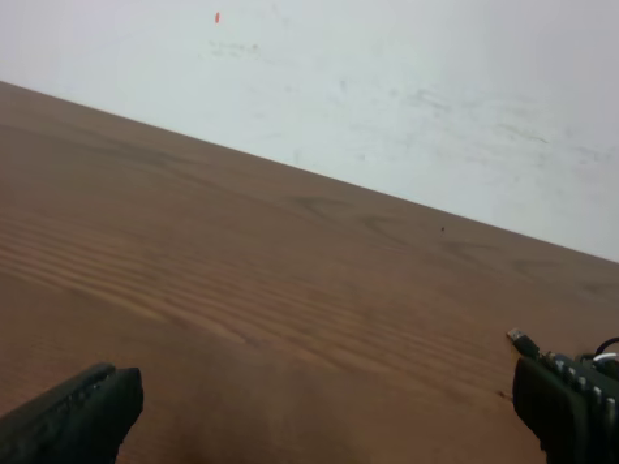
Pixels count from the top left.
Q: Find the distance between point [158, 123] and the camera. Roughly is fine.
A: 61 cm
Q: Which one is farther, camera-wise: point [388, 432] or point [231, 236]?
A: Point [231, 236]
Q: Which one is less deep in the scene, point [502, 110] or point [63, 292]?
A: Point [63, 292]
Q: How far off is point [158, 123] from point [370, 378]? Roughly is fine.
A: 47 cm
